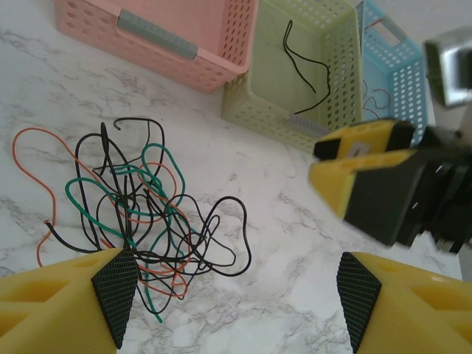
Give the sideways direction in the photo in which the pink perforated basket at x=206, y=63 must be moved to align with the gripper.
right

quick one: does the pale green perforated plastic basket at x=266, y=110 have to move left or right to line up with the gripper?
left

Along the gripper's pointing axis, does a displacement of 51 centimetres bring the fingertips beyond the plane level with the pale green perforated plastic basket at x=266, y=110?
yep

